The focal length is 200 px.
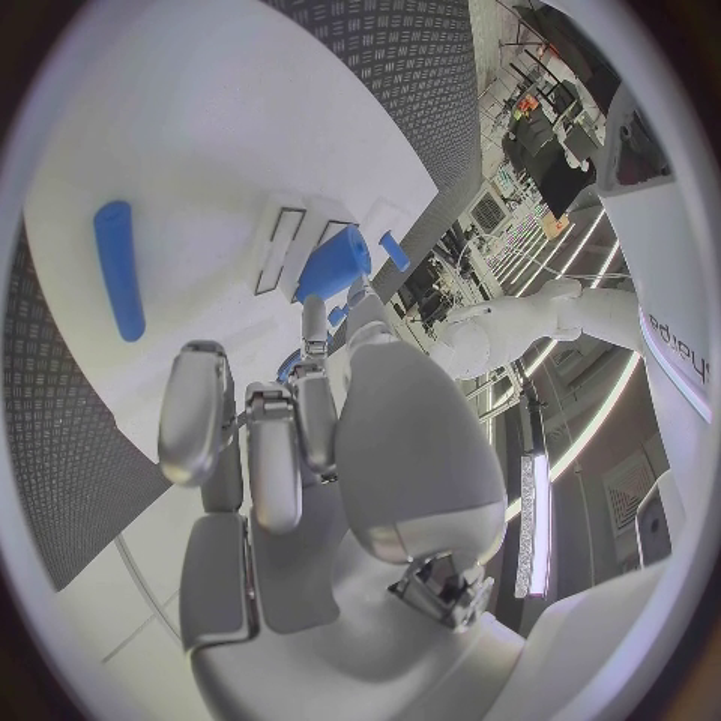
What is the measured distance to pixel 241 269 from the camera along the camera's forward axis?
0.363 ft

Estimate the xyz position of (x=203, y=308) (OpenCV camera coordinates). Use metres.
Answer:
(-0.095, -0.026, 0.106)

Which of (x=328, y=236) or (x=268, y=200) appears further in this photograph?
(x=328, y=236)

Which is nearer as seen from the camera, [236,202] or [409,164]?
[236,202]

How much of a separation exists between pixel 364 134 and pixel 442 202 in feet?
0.921

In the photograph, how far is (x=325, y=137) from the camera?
0.082 metres

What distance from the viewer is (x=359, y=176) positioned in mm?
124

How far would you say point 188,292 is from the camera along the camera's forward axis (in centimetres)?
8.8

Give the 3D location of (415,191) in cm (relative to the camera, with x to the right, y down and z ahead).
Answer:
(7.4, -16.1, 20.3)

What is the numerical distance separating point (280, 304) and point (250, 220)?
93 mm

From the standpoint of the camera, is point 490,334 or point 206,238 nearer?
point 206,238

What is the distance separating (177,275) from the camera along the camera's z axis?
76 millimetres

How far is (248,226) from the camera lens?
92 millimetres

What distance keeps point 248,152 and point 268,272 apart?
0.062 m

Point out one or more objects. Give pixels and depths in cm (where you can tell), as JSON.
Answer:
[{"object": "block", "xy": [335, 266], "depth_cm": 13.1}, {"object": "blue rod", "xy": [119, 269]}]

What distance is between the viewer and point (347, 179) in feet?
0.389

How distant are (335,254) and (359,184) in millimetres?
53

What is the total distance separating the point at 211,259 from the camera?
0.286 ft
